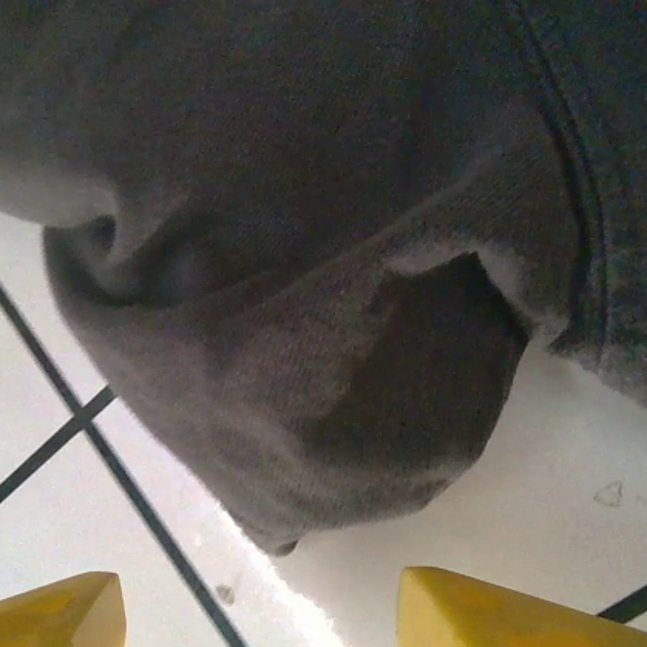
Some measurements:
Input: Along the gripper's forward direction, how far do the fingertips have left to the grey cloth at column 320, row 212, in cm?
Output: Approx. 4.4 centimeters.
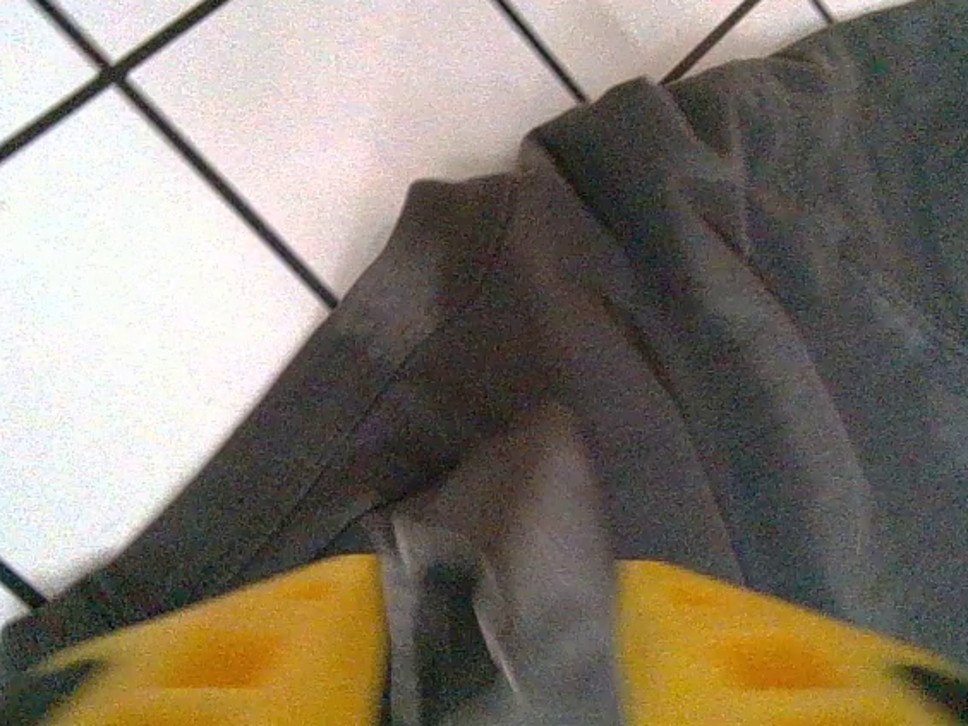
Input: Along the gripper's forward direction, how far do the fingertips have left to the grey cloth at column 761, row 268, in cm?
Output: Approx. 14.1 centimeters.
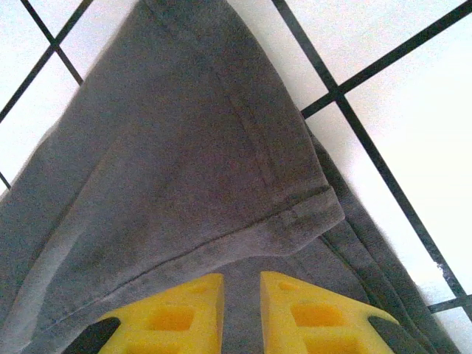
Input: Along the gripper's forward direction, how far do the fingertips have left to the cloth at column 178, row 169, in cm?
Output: Approx. 5.5 centimeters.
